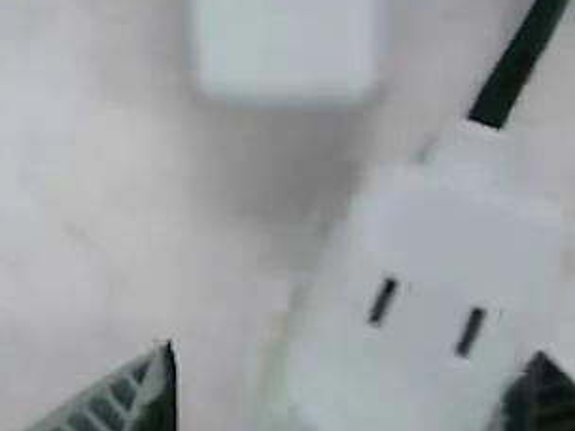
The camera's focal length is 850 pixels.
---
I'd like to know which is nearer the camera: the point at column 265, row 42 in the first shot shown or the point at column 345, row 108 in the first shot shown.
The point at column 265, row 42 in the first shot shown.
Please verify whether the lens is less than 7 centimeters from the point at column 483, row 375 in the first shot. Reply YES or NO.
NO.
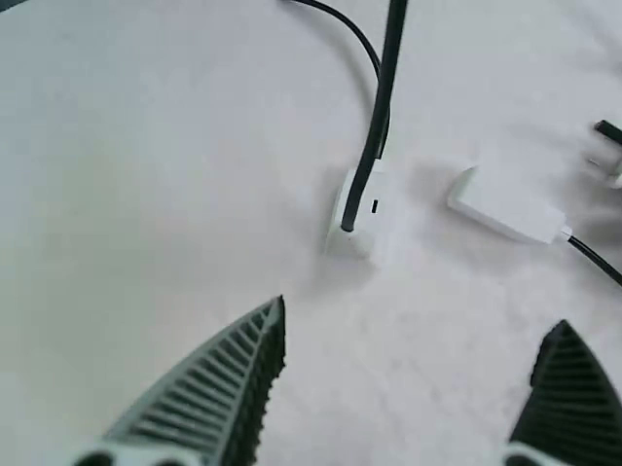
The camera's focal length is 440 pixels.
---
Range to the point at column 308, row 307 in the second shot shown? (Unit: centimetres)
24.4 centimeters.
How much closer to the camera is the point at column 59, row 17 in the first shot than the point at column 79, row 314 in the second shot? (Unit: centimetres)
14.9 centimeters.
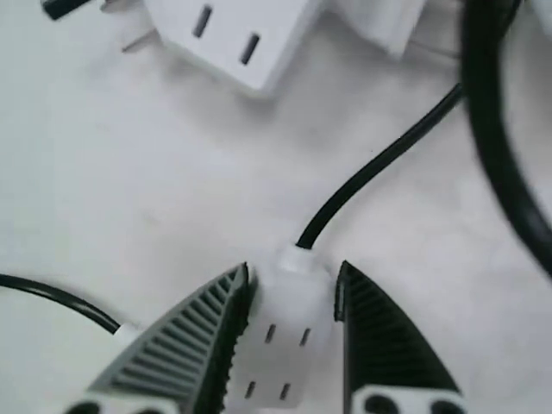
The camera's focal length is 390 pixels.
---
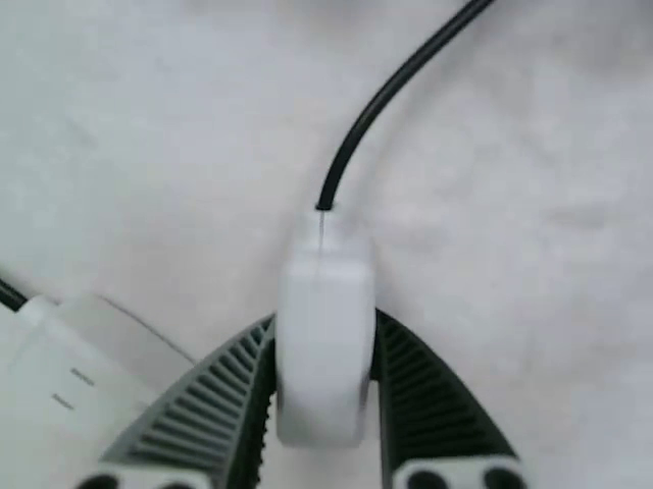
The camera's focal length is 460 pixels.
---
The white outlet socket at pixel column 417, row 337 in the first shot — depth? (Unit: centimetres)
11.2 centimeters.
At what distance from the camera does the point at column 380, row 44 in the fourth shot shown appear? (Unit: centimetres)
9.9 centimeters.
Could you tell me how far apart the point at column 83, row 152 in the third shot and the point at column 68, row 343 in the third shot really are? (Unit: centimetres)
9.7 centimeters.
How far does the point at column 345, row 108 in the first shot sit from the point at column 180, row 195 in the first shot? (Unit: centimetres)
2.8 centimeters.
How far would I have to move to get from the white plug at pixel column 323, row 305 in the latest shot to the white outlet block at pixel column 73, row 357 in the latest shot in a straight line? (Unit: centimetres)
6.7 centimeters.
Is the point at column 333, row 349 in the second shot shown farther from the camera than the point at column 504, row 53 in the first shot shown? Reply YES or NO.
YES.
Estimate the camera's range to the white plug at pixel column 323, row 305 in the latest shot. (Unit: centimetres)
10.1 centimeters.
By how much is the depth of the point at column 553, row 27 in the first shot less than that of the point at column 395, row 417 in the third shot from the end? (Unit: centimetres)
11.5 centimeters.
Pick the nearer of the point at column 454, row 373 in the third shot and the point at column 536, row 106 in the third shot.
The point at column 536, row 106 in the third shot.
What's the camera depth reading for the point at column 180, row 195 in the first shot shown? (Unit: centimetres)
12.8 centimeters.
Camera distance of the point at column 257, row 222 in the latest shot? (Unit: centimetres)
11.8 centimeters.
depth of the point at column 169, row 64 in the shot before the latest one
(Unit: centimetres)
12.7 centimeters.
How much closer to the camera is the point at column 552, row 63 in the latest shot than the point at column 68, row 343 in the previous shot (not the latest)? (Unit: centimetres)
8.9 centimeters.
